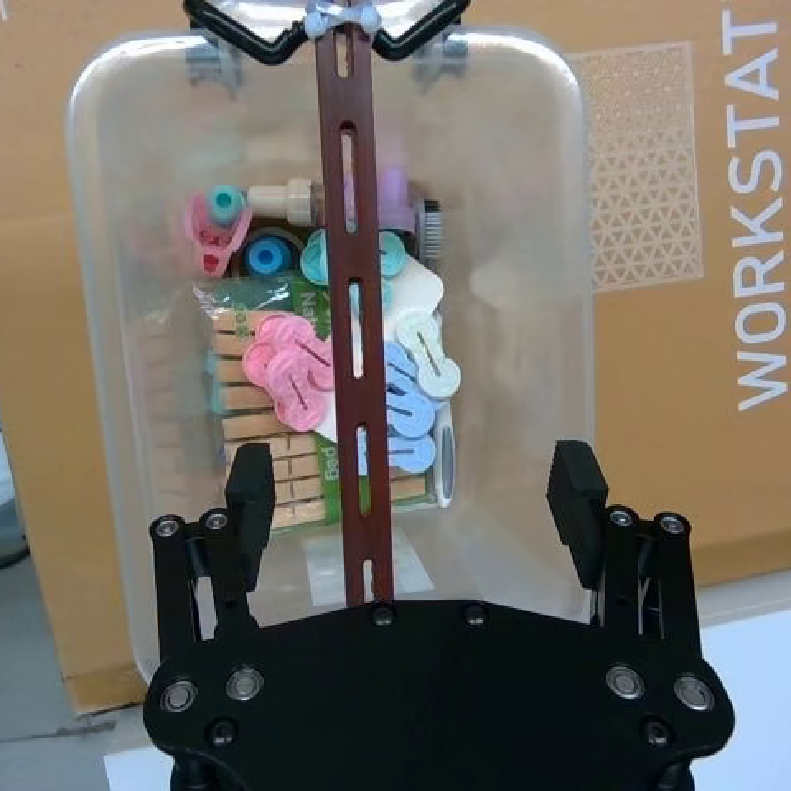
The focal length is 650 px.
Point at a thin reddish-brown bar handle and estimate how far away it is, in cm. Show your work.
Position in the image: (346, 107)
Edge pixels: (332, 316), (381, 314)
Size in the image = sqrt((381 - 332)**2 + (316 - 314)**2) = 49 px
Physical size ~ 1.7 cm
Distance from the camera = focal length * physical size / size in the image = 650 * 1.7 / 49 = 22.6 cm
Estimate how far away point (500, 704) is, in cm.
10.5
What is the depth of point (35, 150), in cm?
36.9
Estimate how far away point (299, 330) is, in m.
0.335
